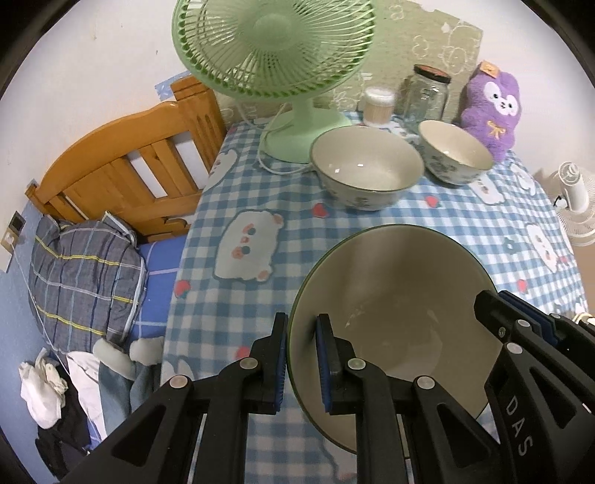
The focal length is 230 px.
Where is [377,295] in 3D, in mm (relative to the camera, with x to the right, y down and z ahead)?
(52, 24, 147)

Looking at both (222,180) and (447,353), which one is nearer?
(447,353)

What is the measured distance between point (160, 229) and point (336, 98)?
690 millimetres

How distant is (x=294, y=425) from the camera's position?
0.548ft

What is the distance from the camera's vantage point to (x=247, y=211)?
0.28 metres

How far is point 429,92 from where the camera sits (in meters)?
0.27

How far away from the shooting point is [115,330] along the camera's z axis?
0.49 meters

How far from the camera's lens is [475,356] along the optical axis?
102 millimetres

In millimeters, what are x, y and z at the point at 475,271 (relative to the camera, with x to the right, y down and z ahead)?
(108, 7, 111)

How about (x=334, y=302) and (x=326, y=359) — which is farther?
(x=334, y=302)

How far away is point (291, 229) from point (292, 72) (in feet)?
0.59

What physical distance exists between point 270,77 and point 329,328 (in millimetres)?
237

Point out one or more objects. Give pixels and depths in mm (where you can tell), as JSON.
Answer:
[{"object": "wide bowl", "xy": [366, 168], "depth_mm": 269}, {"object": "green fan", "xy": [275, 67], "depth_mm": 167}, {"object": "smaller bowl", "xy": [456, 151], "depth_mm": 275}, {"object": "purple plush toy", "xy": [491, 108]}]

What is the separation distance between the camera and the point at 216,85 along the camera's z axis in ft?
0.64

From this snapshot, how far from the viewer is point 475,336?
0.11 metres

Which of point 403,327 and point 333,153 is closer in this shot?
point 403,327

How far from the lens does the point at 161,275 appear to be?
0.59m

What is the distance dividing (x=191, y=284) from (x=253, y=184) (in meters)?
0.16
